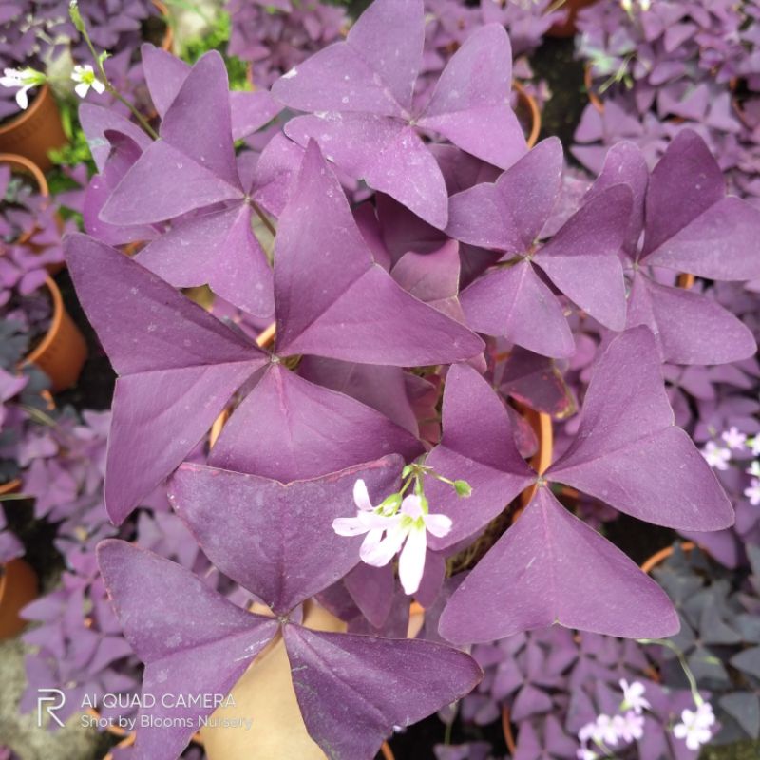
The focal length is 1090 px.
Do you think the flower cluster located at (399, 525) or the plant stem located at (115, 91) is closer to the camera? flower cluster
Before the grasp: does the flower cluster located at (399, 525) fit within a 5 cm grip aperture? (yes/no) yes
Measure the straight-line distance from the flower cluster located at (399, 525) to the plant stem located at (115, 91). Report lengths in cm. 16
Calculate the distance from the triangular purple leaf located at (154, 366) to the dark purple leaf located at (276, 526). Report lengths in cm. 5
